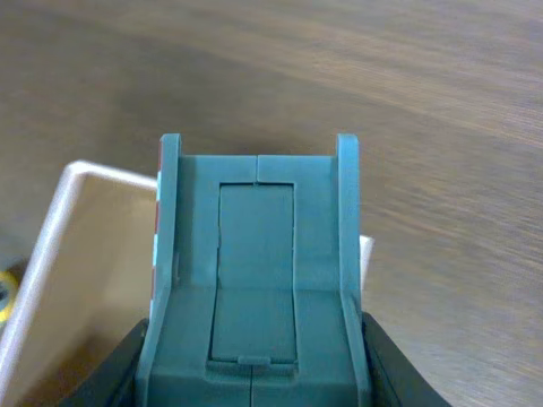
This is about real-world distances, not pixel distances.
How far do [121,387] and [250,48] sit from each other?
1.111 feet

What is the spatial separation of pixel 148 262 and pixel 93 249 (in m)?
0.055

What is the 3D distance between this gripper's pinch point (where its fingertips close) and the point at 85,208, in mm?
188

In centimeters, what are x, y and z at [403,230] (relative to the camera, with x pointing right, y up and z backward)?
(10.5, -2.1, -30.6)

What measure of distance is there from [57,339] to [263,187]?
244 millimetres

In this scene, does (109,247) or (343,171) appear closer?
(343,171)

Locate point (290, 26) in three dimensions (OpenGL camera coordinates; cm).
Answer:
(1.7, 17.0, -35.3)

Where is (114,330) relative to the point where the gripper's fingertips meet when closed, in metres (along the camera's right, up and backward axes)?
(-0.122, -0.072, -0.201)

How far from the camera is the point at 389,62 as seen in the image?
338 mm

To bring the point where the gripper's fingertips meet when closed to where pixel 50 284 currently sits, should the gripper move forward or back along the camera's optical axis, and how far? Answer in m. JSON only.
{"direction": "forward", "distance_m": 0.130}

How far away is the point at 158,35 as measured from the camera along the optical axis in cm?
36.0

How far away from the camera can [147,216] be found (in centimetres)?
31.3

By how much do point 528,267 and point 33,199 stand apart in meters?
0.426

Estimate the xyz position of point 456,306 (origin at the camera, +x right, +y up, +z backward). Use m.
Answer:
(0.139, -0.079, -0.292)

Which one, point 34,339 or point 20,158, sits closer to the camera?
point 34,339

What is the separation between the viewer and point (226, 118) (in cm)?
33.6

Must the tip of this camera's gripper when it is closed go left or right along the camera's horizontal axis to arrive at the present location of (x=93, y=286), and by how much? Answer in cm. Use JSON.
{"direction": "left", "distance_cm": 13.1}

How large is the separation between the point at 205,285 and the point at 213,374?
0.021 metres

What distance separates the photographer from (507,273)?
0.295 m

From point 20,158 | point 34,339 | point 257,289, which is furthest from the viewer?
point 20,158

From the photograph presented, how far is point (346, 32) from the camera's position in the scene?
0.348 m

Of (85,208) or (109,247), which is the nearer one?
(85,208)

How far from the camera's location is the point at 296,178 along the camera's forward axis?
89 mm

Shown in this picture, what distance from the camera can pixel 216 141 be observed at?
332mm

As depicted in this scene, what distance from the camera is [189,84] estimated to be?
34.6 centimetres

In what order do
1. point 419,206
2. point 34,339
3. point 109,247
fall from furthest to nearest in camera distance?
1. point 419,206
2. point 109,247
3. point 34,339

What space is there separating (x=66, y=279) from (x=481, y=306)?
30.4cm
